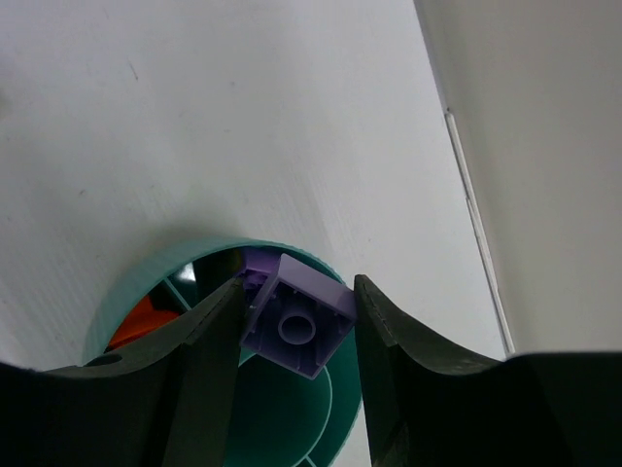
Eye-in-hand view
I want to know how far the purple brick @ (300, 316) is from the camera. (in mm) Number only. 141
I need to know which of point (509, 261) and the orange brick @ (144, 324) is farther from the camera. point (509, 261)
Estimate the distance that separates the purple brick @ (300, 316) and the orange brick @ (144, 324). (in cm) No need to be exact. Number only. 10
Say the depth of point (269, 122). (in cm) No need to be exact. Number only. 29
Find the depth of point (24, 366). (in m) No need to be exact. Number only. 0.22
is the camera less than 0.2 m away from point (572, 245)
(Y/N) N
